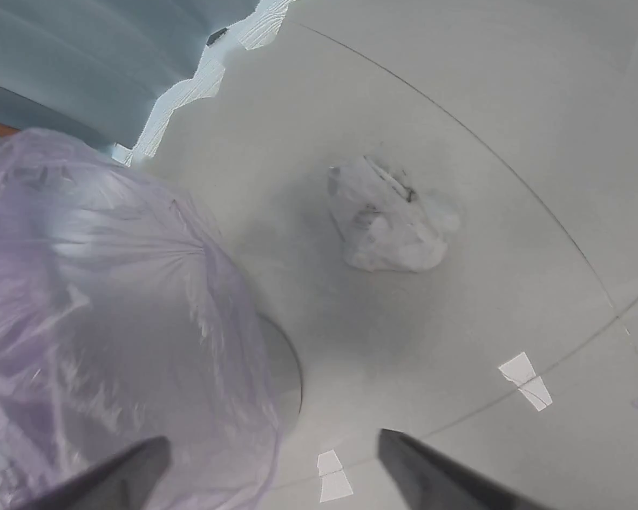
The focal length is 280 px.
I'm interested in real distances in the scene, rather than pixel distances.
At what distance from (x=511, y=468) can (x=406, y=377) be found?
0.422 feet

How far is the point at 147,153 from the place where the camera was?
23.05 inches

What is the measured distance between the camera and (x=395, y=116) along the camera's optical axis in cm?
31.8

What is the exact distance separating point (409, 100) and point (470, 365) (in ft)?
0.964

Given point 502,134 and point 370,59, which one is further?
point 370,59

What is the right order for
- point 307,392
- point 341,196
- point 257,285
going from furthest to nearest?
point 257,285, point 307,392, point 341,196

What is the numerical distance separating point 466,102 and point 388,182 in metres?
0.184

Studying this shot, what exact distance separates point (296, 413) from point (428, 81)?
41.4 centimetres

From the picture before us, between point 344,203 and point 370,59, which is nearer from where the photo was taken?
point 344,203

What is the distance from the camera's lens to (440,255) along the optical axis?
23.9 centimetres

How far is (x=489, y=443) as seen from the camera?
0.190 meters

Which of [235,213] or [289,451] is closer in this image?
[289,451]

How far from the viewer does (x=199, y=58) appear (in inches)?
20.18

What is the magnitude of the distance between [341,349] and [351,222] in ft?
0.409

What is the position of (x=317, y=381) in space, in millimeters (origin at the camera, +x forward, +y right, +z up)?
(273, 0, -131)

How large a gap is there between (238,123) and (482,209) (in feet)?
1.258

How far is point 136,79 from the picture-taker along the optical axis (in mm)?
513

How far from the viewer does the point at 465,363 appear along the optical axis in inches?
8.74

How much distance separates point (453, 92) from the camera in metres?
0.295

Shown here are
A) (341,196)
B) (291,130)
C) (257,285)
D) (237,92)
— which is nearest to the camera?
(341,196)

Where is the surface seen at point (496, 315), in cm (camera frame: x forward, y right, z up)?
(22.3, 15.7, -4.7)

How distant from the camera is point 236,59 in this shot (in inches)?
20.21

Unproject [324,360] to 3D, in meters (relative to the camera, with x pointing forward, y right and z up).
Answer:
(0.276, 0.007, -0.108)
